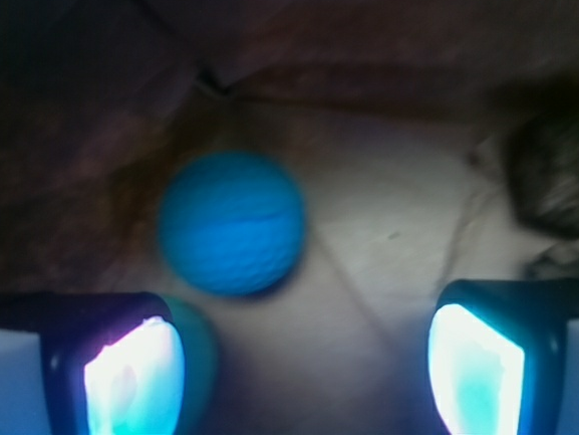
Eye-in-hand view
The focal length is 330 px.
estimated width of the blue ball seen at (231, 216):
1.6 in.
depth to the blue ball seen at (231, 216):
3.4 in.
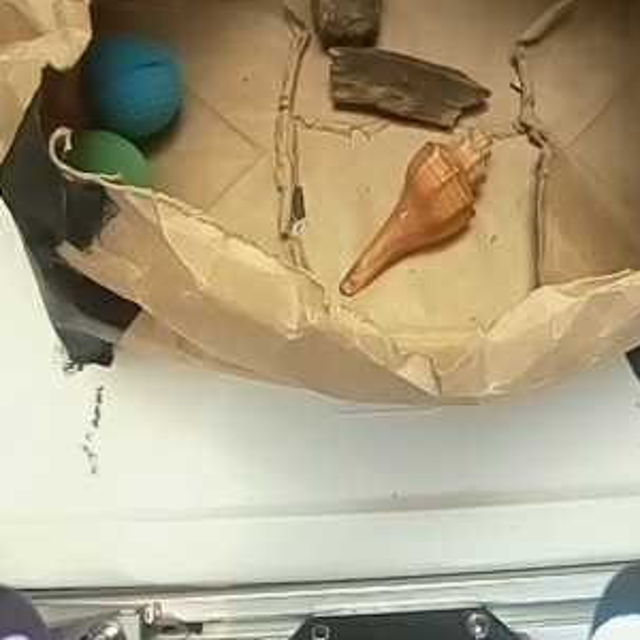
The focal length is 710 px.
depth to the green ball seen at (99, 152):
10.6 in.
